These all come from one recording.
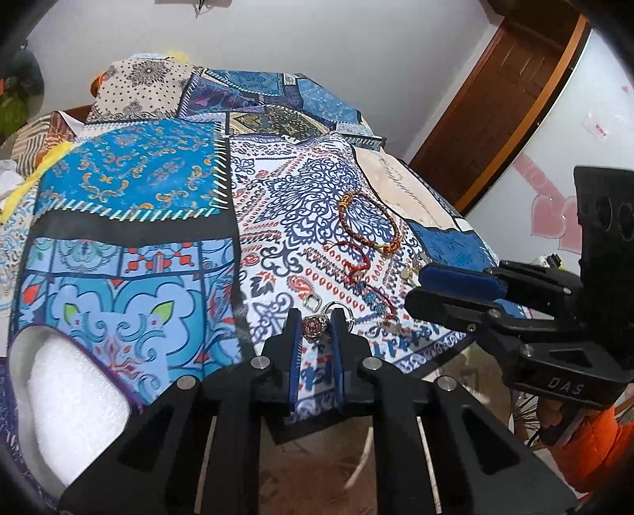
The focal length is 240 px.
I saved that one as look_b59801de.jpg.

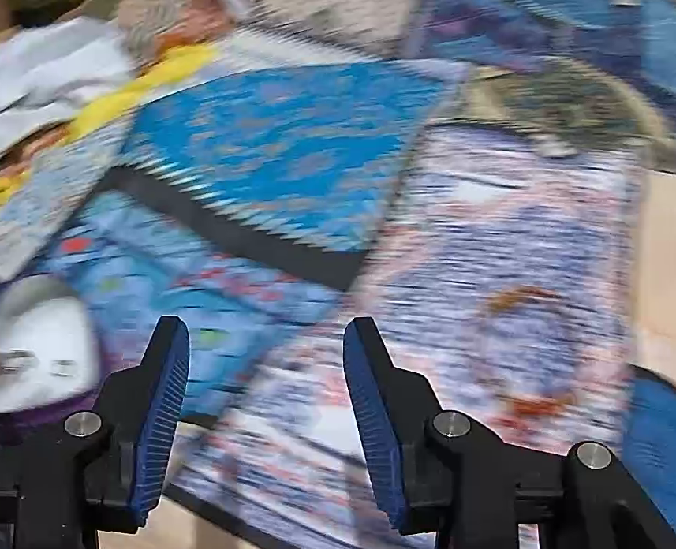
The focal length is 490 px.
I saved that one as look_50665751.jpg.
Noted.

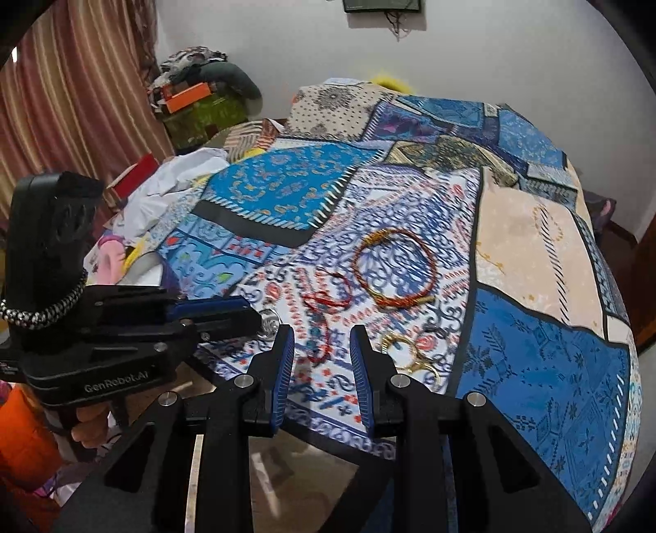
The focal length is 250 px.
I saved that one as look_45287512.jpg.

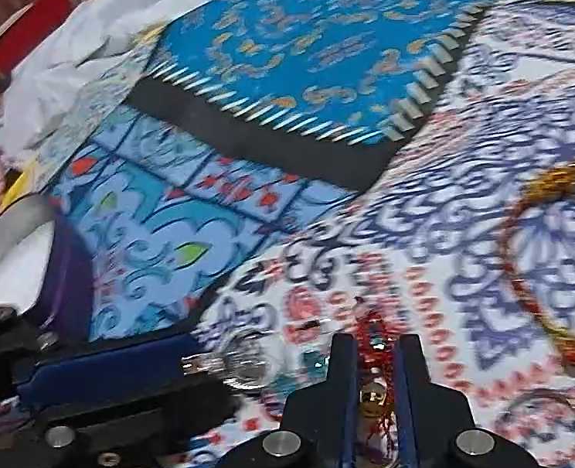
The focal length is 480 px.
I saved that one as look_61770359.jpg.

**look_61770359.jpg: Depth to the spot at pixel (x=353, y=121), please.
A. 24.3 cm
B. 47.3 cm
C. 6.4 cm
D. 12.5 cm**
A

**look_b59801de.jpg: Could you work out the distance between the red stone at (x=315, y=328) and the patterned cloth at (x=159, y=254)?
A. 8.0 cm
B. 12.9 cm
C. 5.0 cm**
B

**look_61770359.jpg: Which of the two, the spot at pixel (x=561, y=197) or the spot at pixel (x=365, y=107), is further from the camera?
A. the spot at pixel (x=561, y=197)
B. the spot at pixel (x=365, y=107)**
B

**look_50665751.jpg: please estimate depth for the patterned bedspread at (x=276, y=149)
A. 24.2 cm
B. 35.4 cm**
B

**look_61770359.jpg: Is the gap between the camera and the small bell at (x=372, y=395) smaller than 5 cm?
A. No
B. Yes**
A

